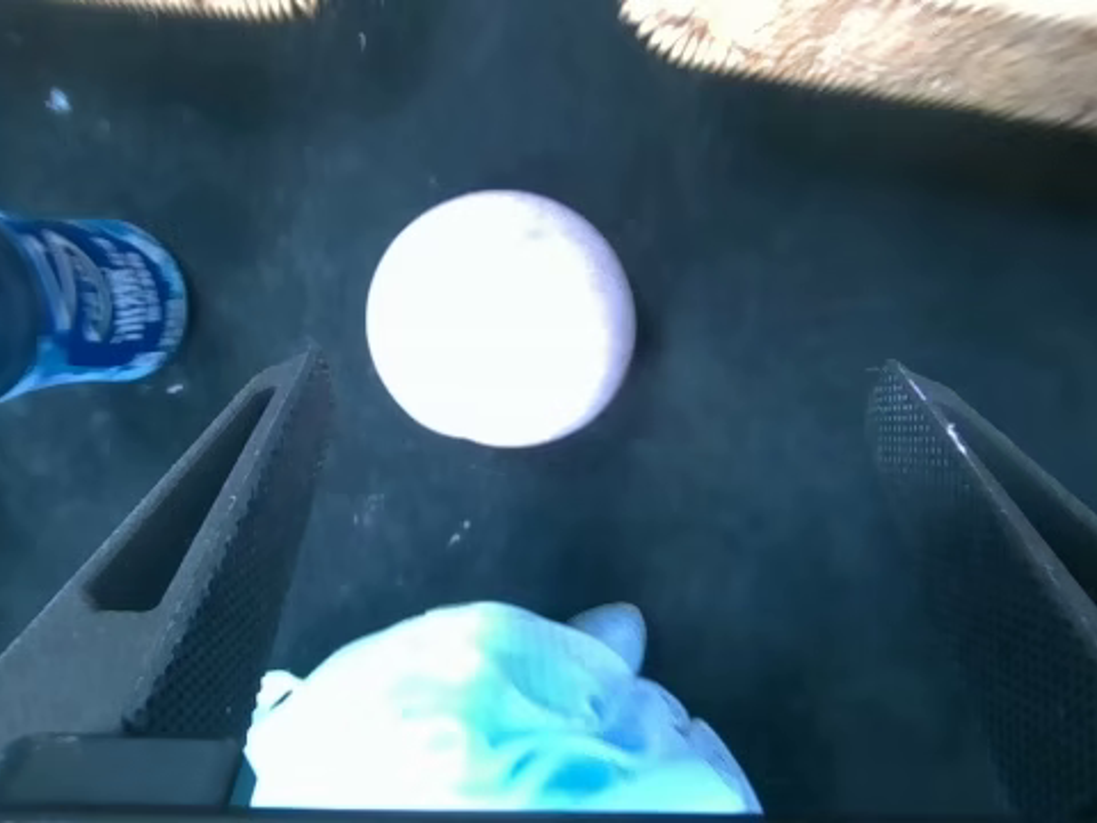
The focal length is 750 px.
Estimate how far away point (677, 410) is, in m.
0.22
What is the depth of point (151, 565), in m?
0.09
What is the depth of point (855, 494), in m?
0.22
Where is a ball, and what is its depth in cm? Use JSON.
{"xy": [499, 307], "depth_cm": 17.3}
